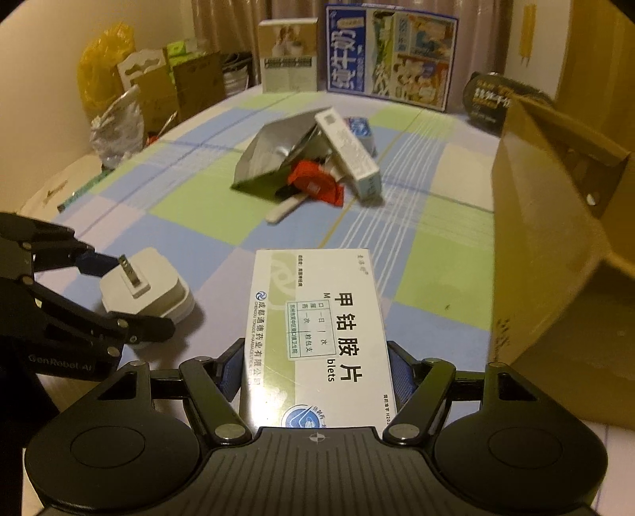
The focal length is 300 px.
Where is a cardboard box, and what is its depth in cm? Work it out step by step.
Location: (316, 351)
Edge pixels: (245, 338), (385, 342)
Size in the image = sqrt((385 - 245)^2 + (342 - 338)^2) = 140 px
True size: about 6.3 cm
Depth = focal length * true size / size in the image = 300 * 6.3 / 140 = 13.5 cm
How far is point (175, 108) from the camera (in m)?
0.996
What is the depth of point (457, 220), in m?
0.290
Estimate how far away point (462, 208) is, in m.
0.305
